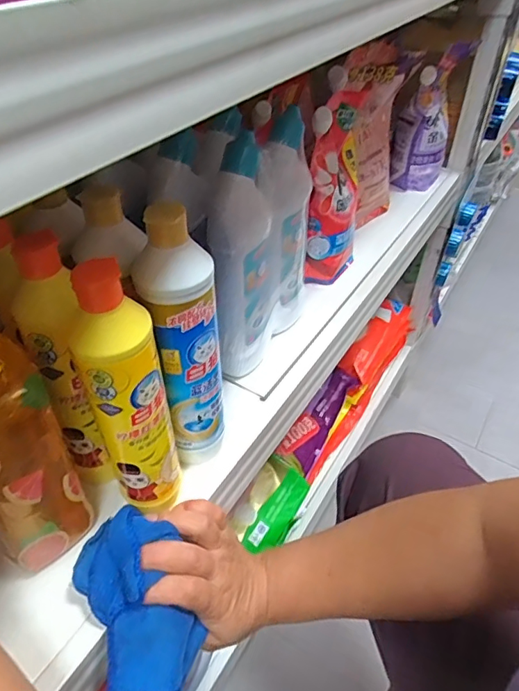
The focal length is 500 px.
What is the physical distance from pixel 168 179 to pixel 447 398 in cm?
113.9

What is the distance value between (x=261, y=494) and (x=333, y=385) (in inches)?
10.37

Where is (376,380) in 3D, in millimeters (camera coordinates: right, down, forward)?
(252, 72, 1104)

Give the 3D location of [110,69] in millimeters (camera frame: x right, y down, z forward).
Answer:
(-58, -107, 182)

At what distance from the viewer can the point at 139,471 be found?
1.245ft

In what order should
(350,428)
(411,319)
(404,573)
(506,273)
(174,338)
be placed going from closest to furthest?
1. (174,338)
2. (404,573)
3. (350,428)
4. (411,319)
5. (506,273)

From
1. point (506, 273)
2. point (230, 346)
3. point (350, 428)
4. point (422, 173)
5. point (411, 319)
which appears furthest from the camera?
point (506, 273)

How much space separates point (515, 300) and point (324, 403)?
88.6 centimetres

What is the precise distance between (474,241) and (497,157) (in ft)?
0.86

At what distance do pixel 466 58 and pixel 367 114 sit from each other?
0.26 metres

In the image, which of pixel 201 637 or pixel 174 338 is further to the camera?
pixel 201 637

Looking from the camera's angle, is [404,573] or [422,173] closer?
[404,573]

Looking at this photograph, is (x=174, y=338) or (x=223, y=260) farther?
(x=223, y=260)

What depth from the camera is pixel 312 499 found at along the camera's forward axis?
35.26 inches

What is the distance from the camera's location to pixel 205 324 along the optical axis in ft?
1.19

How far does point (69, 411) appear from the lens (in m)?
0.38

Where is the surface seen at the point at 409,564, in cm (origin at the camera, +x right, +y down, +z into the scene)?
(11.1, 16.3, 39.5)

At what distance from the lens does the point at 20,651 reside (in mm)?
353

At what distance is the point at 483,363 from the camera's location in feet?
4.68

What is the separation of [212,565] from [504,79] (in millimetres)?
877

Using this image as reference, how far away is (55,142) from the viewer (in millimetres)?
172

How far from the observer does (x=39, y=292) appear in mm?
313

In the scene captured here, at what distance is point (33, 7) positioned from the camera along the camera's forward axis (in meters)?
0.15
